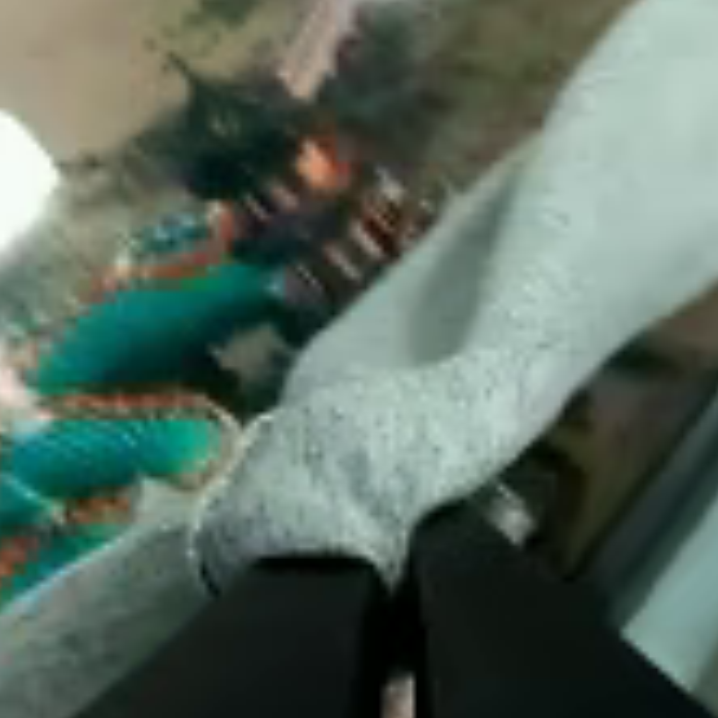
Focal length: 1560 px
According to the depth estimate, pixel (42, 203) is 0.594 m from the camera.
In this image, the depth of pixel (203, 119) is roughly 0.644 m.
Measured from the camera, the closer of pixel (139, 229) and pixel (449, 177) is pixel (139, 229).
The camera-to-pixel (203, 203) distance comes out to 0.630 m.
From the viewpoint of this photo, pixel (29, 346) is 0.574 m away.
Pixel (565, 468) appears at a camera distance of 0.695 m.
